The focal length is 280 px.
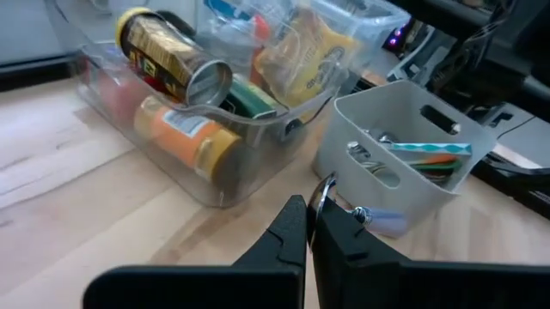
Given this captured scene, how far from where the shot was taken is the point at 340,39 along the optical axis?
1.127 feet

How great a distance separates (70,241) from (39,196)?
0.047 meters

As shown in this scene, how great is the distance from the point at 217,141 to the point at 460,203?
32.0 centimetres

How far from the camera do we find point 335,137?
27.3cm

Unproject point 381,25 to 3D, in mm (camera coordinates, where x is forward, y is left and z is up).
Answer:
(284, -107, 136)

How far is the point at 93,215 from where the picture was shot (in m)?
0.203

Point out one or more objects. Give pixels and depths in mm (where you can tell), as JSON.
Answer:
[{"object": "brown-labelled can", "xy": [168, 56], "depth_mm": 224}, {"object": "orange-labelled jar", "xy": [189, 137], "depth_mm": 228}, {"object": "small grey caddy", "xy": [404, 142]}]

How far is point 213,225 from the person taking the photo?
22.7 centimetres

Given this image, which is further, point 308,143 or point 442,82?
point 442,82

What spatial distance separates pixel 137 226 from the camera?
20.7cm

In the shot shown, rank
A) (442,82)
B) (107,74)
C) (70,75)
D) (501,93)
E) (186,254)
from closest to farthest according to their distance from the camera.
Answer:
(186,254), (107,74), (70,75), (501,93), (442,82)

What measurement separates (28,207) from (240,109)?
17.3cm

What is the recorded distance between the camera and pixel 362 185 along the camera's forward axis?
0.880 feet

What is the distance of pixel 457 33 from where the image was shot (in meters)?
0.676

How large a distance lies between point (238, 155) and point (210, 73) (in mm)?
70

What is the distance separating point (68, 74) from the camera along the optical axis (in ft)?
0.974

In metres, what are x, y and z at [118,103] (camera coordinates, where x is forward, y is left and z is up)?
(0.250, 0.144, 0.049)
